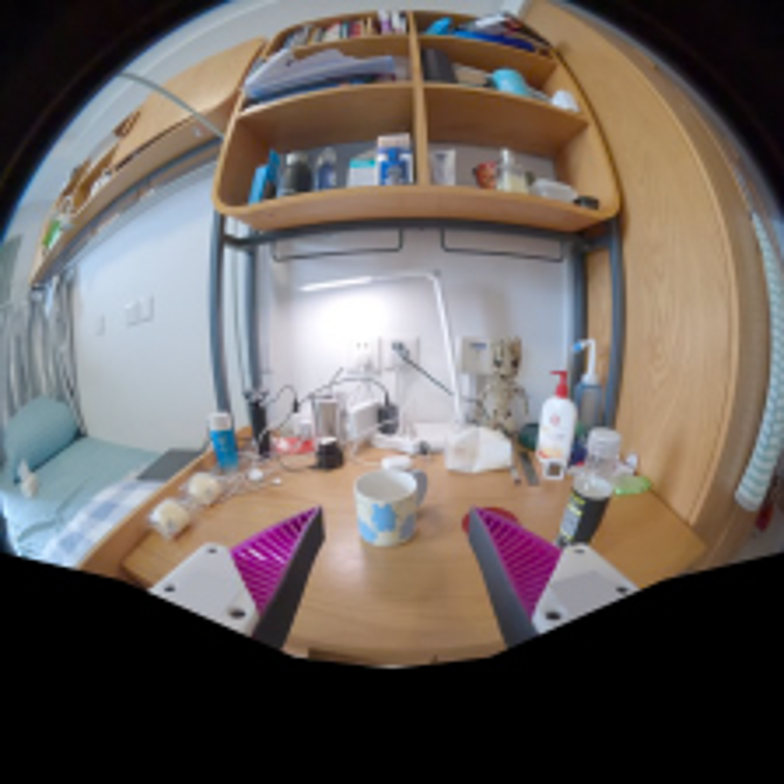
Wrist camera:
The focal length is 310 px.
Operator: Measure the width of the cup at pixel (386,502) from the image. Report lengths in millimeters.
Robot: about 76 mm
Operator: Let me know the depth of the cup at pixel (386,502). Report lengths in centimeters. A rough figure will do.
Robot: about 36 cm
